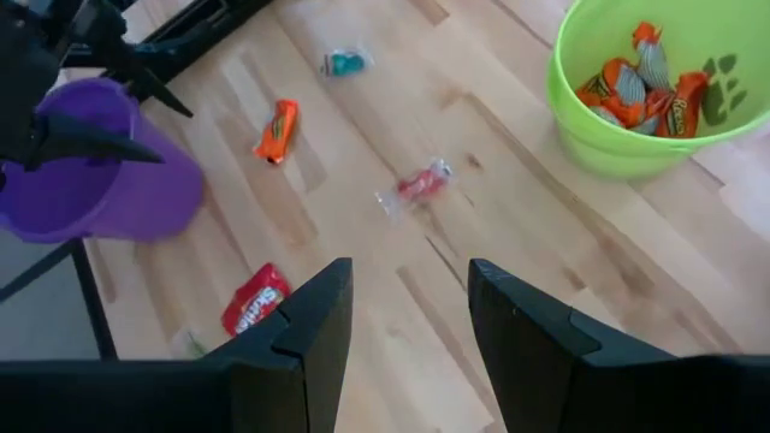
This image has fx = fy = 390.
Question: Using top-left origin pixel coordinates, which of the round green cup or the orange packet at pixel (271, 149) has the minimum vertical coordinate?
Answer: the round green cup

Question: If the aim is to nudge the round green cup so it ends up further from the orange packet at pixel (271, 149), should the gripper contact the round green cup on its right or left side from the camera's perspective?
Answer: left

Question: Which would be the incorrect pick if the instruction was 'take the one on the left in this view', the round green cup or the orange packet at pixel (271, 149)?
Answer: the round green cup

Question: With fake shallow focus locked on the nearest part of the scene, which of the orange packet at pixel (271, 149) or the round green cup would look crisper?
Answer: the round green cup

